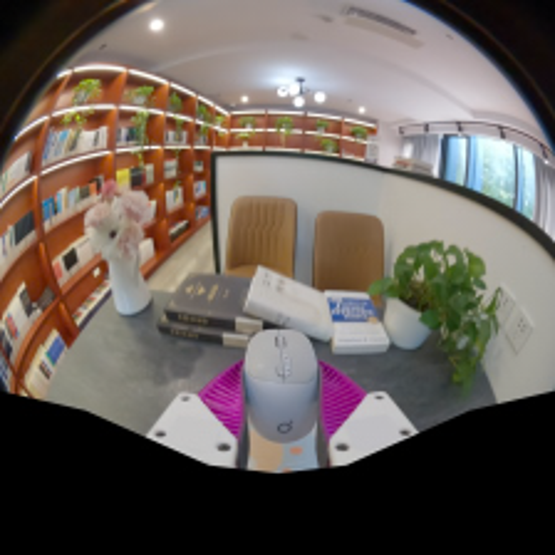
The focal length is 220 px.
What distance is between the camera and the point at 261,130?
3.818 m

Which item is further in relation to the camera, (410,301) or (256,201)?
(256,201)

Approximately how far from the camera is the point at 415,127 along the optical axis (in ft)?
8.574

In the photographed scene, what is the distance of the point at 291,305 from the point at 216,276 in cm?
23.1

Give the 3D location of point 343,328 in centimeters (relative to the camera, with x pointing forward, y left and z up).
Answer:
(49.2, -15.5, -12.2)

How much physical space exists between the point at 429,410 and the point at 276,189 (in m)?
1.363

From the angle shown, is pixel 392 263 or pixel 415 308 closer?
pixel 415 308

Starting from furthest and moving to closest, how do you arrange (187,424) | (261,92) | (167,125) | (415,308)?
(261,92) > (167,125) > (415,308) > (187,424)

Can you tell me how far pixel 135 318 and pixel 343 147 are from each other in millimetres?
4760

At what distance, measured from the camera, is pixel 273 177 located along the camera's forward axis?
1279mm

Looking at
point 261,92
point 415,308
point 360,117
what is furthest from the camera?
point 360,117

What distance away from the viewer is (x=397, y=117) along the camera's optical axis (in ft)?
8.998

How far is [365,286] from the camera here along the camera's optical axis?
3.539 ft

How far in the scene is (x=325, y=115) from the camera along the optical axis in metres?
3.491

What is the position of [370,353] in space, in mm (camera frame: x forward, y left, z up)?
(456, -217, -179)

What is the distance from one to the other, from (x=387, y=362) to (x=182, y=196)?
3208 mm

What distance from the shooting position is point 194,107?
2.155m

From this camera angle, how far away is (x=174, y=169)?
2352 mm

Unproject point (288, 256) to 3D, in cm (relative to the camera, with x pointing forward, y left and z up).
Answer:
(130.8, -6.4, 12.4)

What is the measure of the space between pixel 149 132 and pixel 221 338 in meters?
2.502

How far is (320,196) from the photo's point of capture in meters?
1.313

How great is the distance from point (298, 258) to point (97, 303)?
1713mm
